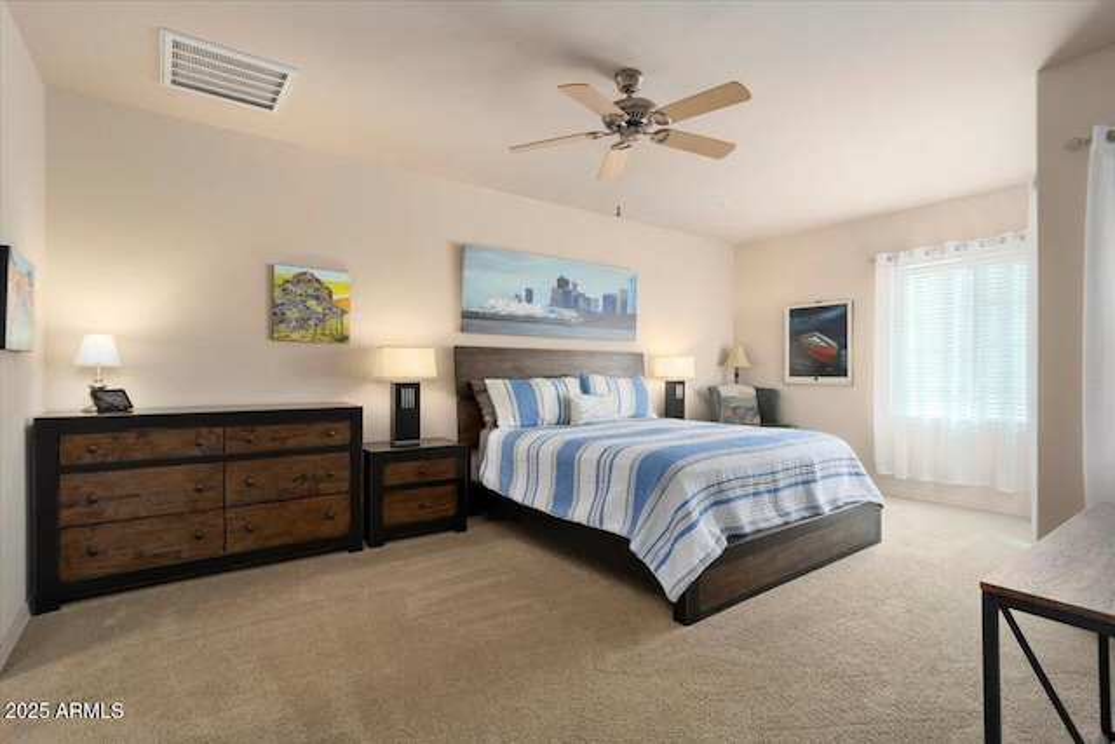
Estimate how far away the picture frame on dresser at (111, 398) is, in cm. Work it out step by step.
Edges: (91, 400), (130, 399)
Physical span ≈ 21.2 cm
Span in pixels = √((130 - 91)² + (400 - 399)²) = 39 px
Focal length ≈ 540 px
Distance from the camera = focal length · physical span / span in pixels = 540 · 21.2 / 39 = 293.5 cm
